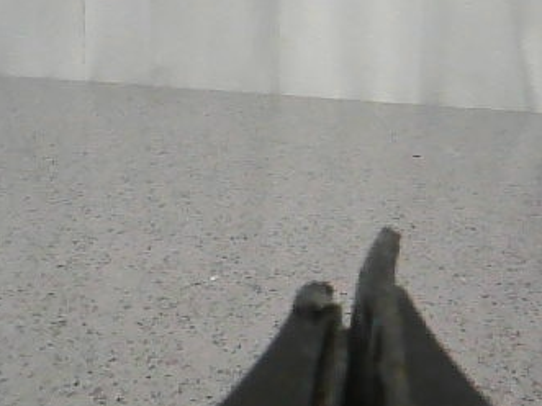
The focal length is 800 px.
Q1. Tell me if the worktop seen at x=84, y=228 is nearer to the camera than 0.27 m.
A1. nope

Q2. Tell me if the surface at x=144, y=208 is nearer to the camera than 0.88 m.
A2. yep

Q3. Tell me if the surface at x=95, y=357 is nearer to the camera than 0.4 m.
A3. yep

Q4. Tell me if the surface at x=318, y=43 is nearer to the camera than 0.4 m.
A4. nope

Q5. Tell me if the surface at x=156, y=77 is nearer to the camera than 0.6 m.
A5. nope

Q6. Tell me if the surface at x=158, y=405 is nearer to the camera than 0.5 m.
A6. yep

